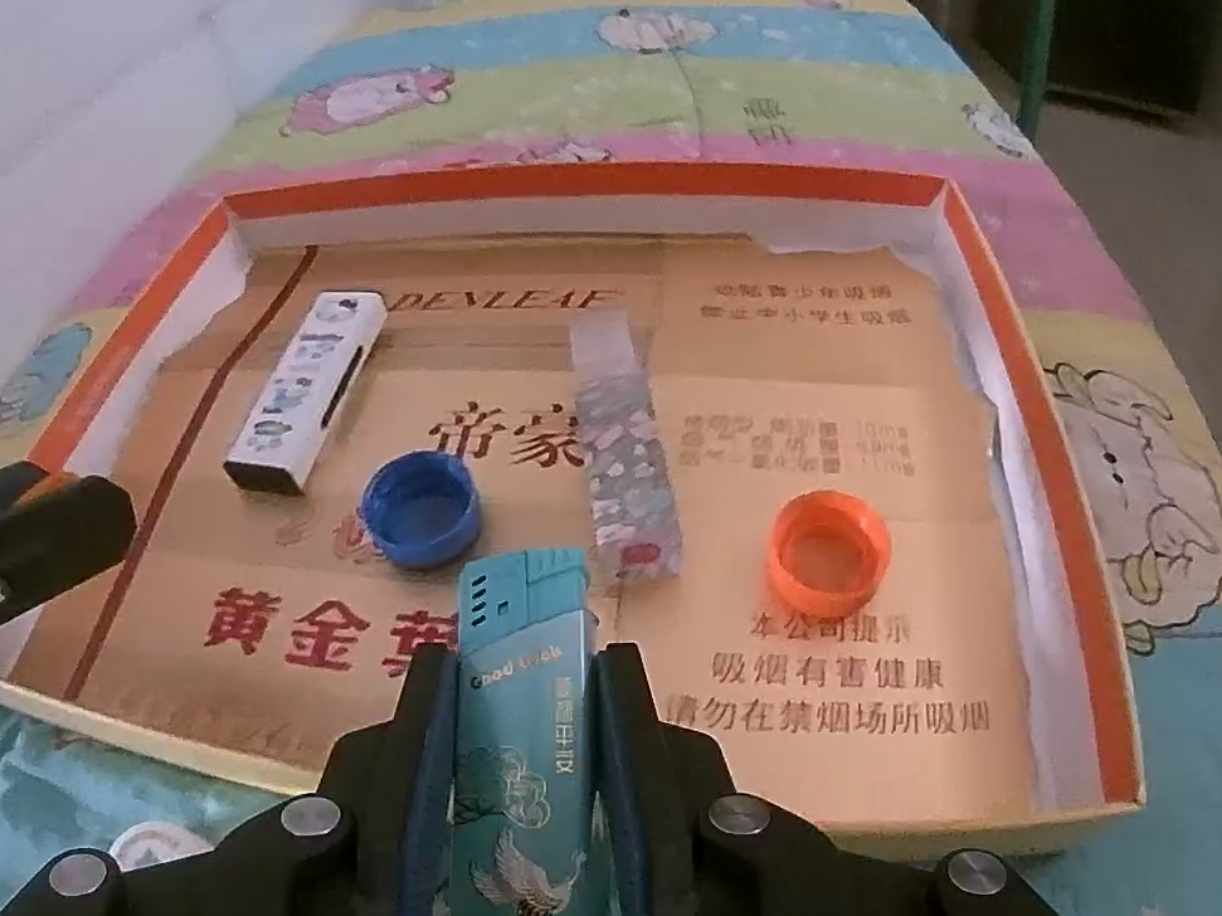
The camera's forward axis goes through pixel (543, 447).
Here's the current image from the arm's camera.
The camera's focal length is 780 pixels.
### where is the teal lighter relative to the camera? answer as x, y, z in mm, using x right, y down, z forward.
(-1, 57, 101)

